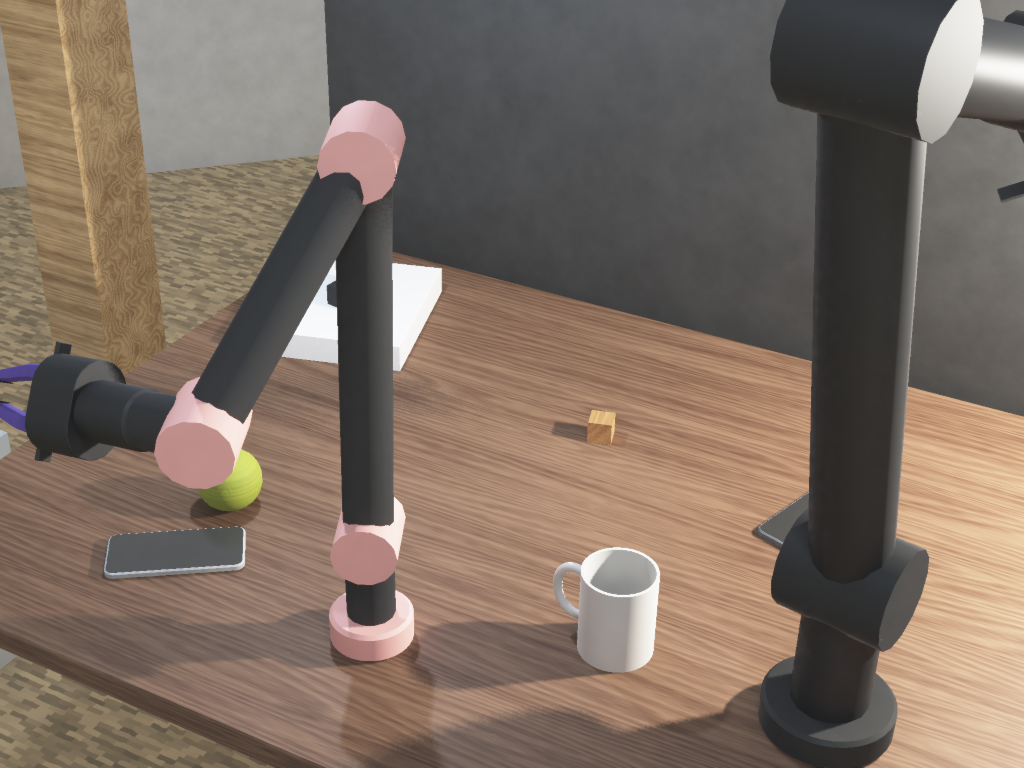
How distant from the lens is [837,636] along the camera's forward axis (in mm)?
1373

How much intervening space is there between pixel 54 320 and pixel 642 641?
185.1 centimetres

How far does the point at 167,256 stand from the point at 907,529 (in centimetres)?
305.7

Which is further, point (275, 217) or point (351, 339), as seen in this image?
point (275, 217)

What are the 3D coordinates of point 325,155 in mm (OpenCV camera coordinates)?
(-156, -191, 1256)

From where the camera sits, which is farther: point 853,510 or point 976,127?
point 976,127

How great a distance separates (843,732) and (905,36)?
715 millimetres

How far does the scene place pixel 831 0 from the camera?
997 millimetres

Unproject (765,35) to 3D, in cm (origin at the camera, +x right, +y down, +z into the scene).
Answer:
(32.5, -44.6, 192.3)

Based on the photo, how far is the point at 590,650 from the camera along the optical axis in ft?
5.029

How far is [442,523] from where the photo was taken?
5.723 feet

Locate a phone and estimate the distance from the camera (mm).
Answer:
[175, 552], 1676 mm

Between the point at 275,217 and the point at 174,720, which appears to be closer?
the point at 174,720

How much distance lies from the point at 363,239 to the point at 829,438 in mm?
432

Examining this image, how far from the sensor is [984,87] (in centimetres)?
109.4

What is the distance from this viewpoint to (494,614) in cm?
160.7

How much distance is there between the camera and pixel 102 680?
5.001ft

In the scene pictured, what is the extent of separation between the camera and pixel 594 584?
1.561 metres
